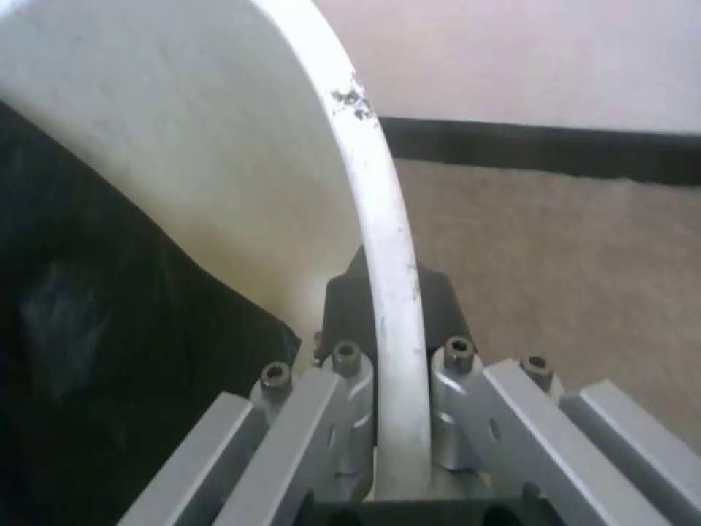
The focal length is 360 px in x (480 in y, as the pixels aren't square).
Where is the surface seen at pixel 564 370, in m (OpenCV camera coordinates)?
(0.215, 0.082, 0.359)

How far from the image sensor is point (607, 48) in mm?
326

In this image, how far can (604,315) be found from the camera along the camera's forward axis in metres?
0.365

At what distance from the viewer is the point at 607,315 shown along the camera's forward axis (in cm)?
36.4

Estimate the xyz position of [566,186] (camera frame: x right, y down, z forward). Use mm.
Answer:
(250, -67, 413)

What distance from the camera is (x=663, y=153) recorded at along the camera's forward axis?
0.380 meters

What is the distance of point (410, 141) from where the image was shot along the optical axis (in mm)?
466

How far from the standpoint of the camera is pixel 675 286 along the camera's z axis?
35.6 centimetres

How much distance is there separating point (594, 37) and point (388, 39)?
0.641 feet

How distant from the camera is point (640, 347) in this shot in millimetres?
349

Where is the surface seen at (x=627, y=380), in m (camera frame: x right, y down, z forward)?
(0.268, 0.086, 0.344)

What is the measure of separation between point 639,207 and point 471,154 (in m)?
0.185

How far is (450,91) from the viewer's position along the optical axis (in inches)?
16.33

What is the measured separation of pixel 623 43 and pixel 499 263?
189 millimetres

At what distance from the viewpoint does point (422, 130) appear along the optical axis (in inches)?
18.03

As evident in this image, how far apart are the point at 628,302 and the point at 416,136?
0.272m

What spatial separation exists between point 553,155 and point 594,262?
10.3cm

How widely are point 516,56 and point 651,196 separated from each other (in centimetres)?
19.4
